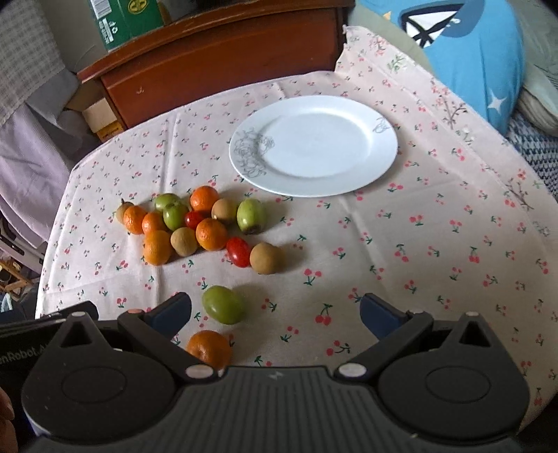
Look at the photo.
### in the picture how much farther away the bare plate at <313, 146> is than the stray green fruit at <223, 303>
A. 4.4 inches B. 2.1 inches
A.

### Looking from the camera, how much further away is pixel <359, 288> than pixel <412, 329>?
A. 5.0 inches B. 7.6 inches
A.

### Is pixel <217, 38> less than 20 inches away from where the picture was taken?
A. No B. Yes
B.

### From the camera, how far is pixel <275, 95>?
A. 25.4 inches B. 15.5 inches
B.

